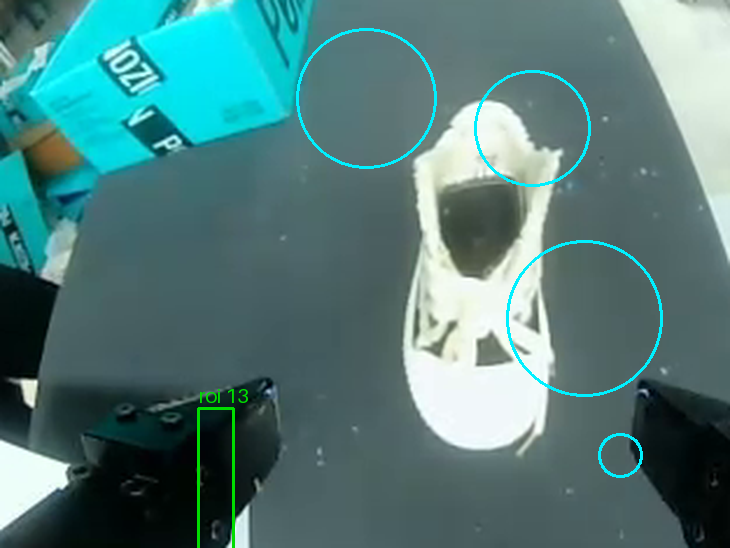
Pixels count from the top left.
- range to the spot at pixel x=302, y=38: 0.559 m
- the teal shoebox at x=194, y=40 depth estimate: 0.408 m
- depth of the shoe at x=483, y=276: 0.294 m
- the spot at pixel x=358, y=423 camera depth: 0.348 m
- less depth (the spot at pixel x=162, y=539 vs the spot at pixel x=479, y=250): the spot at pixel x=162, y=539
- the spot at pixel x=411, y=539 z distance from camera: 0.300 m
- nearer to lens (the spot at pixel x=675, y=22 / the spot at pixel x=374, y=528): the spot at pixel x=374, y=528
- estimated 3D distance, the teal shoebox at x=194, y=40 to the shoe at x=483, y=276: 0.342 m
